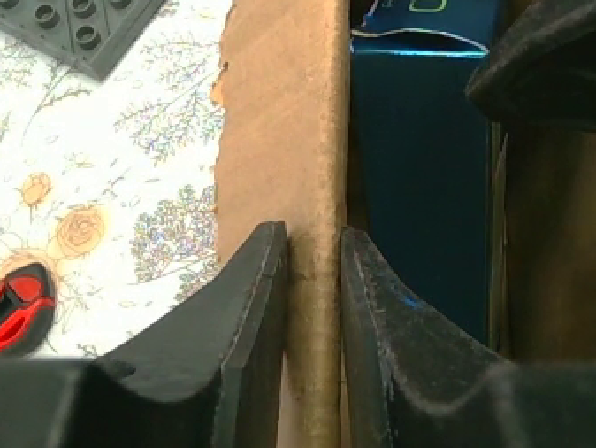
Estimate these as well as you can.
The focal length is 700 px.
the spot at <69, 197> depth value: 39 cm
the spot at <375, 101> depth value: 19 cm
the spot at <186, 101> depth value: 40 cm
the spot at <485, 204> depth value: 22 cm
the spot at <71, 64> depth value: 41 cm
the spot at <174, 172> depth value: 39 cm
the spot at <444, 344> distance from viewpoint: 9 cm
straight-line distance the spot at <71, 64> to the spot at <375, 101>: 28 cm
